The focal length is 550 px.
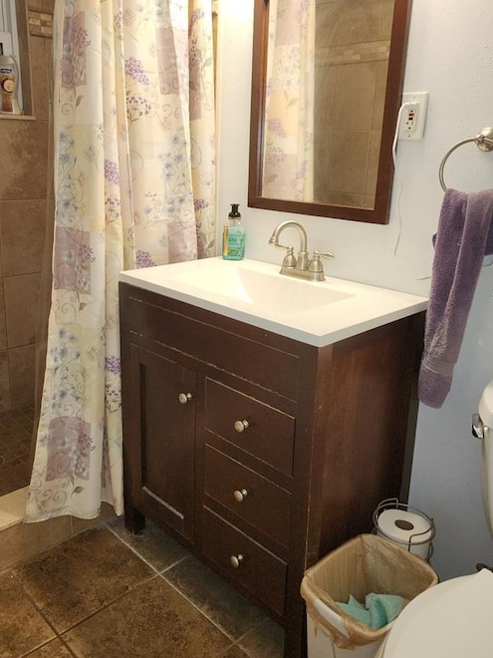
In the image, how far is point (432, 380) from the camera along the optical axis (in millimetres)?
1334

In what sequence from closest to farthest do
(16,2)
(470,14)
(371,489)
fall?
(470,14), (371,489), (16,2)

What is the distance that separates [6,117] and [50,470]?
1409 millimetres

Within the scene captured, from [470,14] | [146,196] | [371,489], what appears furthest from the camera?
[146,196]

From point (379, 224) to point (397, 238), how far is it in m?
0.06

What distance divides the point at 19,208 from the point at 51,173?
0.78 metres

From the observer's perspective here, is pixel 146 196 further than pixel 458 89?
Yes

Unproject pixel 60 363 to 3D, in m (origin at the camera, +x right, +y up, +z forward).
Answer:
(-0.57, -0.10, 1.66)

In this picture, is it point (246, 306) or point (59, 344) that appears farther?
point (59, 344)

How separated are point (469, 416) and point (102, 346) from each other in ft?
3.44

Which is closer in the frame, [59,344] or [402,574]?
[402,574]

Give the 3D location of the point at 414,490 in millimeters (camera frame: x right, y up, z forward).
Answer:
(470, -448, 1586)

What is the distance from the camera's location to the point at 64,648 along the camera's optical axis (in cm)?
147

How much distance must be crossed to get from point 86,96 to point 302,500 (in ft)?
3.89

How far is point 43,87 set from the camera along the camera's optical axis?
2225 millimetres

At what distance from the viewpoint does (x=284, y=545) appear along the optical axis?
53.1 inches

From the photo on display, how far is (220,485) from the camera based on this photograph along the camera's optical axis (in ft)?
4.85

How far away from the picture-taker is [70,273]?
1.61 metres

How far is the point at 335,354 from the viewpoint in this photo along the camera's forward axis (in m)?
1.19

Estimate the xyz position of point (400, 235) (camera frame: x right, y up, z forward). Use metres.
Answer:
(0.41, 0.25, 1.47)

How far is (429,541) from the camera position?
4.57 feet

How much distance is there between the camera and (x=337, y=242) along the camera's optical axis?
1618mm

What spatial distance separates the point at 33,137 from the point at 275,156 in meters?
1.16
